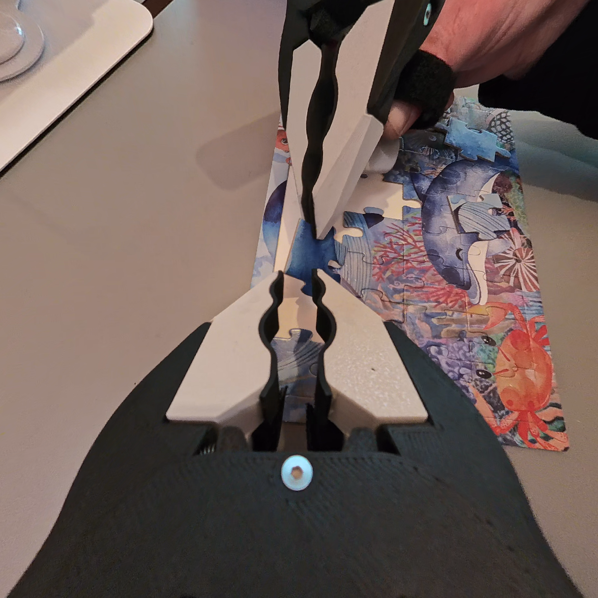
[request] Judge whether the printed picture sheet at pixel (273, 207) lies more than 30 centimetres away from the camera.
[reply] no
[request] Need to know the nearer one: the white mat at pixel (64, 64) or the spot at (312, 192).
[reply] spot at (312, 192)
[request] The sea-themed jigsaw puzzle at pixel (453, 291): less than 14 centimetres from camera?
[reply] no
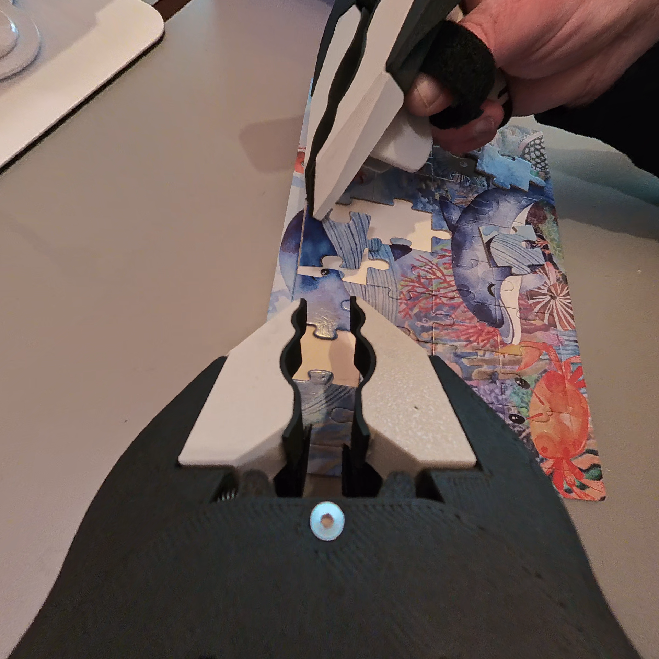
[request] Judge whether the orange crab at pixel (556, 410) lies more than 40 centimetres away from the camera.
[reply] no
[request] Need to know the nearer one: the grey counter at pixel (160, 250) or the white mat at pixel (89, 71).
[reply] grey counter
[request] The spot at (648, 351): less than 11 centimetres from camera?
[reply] no
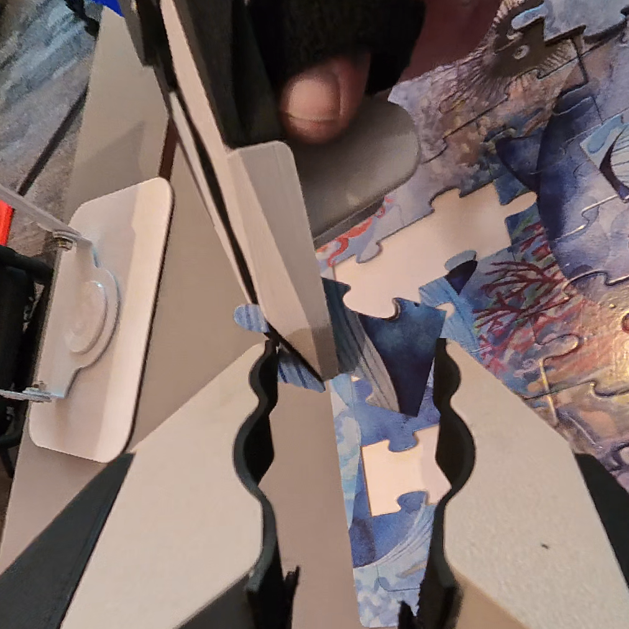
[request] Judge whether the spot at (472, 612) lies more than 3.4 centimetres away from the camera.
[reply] yes
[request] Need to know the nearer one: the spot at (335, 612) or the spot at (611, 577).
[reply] spot at (611, 577)
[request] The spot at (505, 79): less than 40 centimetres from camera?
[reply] yes
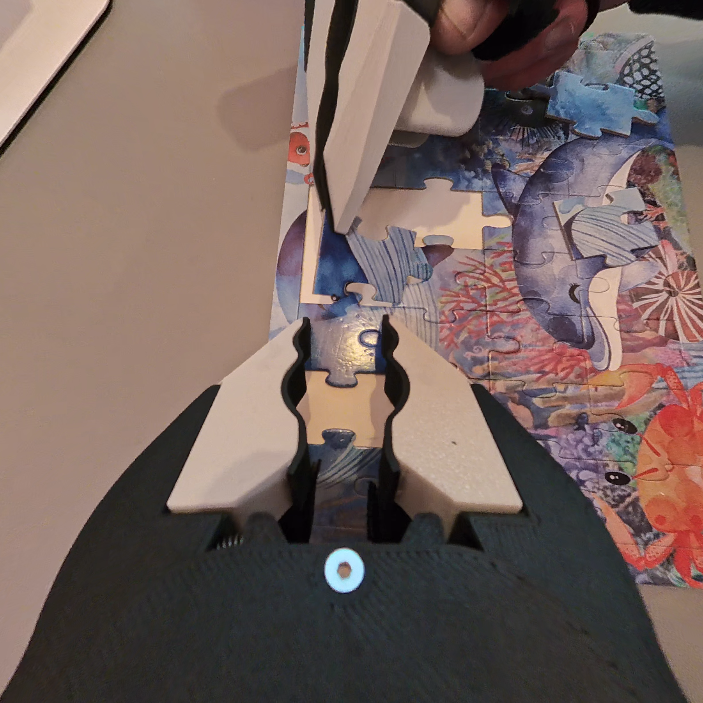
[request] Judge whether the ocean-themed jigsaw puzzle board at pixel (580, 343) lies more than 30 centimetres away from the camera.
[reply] no
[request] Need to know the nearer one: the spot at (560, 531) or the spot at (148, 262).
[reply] spot at (560, 531)
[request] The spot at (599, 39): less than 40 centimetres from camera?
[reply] yes
